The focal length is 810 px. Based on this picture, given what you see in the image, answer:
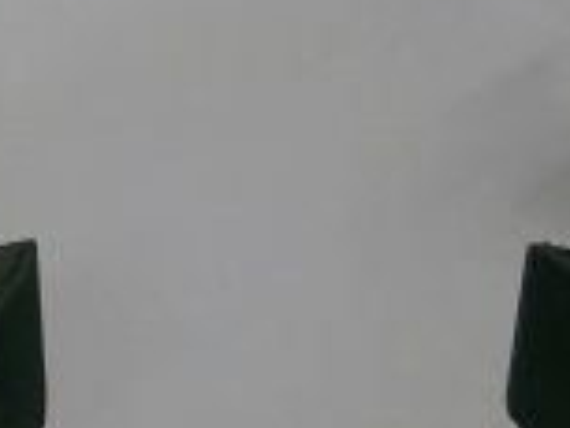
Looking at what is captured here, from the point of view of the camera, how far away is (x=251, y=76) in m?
0.343

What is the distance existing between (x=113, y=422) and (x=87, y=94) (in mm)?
132

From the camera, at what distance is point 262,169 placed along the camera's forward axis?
1.021 ft

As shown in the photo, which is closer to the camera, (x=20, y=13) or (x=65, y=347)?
(x=65, y=347)

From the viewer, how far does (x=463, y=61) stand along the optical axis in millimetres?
410

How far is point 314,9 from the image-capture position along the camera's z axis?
39.0 cm

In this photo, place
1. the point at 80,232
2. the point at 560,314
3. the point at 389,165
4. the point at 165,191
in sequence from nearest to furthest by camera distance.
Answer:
the point at 560,314 < the point at 80,232 < the point at 165,191 < the point at 389,165

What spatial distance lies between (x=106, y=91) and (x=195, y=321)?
0.336 feet

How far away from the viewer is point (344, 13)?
0.397 meters

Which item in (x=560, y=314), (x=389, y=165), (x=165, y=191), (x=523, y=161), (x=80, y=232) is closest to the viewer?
(x=560, y=314)

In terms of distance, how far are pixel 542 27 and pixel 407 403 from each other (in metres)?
0.264

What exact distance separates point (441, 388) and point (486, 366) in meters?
0.023

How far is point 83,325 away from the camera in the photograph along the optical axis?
0.240 m

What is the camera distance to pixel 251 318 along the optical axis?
26.6 cm

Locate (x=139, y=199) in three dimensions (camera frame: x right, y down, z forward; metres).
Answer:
(-0.051, -0.005, 0.280)

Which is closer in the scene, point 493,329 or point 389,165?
point 493,329

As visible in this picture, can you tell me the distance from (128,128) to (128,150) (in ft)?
0.037

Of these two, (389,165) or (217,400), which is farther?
(389,165)

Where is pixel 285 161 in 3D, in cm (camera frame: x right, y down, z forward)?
(-0.1, -2.0, 31.9)

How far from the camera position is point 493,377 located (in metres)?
0.291

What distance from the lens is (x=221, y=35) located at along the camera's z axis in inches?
13.89

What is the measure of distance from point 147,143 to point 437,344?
0.127 meters

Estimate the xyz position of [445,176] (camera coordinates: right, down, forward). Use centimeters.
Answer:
(6.6, -1.5, 35.0)
